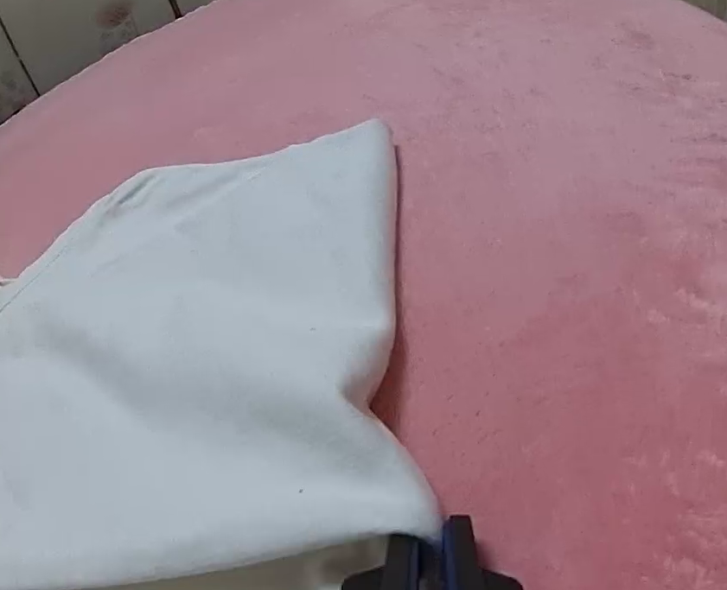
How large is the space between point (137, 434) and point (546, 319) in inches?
5.32

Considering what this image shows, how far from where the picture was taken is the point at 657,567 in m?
0.09

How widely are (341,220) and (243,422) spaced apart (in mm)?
89

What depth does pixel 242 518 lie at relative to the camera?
0.391ft

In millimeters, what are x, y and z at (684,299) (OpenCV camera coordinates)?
(92, -2, 133)

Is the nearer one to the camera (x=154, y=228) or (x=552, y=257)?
(x=552, y=257)

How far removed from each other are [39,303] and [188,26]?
92.2 cm

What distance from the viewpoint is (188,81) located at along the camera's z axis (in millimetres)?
519

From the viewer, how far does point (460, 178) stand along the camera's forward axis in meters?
0.21

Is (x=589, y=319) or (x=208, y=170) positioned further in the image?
(x=208, y=170)

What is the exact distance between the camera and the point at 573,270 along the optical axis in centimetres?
15.5

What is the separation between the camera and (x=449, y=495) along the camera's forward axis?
0.12 metres

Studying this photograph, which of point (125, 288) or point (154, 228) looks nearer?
point (125, 288)

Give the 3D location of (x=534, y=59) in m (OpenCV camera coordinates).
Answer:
(0.096, -0.147, 0.285)

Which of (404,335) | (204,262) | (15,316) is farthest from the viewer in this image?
(15,316)

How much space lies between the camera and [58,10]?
5.664ft

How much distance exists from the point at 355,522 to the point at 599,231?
0.398 feet

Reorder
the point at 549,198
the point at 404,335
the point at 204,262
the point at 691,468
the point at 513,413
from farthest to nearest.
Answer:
the point at 204,262 → the point at 549,198 → the point at 404,335 → the point at 513,413 → the point at 691,468

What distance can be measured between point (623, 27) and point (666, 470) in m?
0.33

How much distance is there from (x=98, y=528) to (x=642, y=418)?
15.6 centimetres

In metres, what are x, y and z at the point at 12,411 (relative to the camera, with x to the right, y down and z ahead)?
(-0.162, 0.044, 0.199)

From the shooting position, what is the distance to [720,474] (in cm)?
9.5

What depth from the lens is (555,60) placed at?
278 millimetres
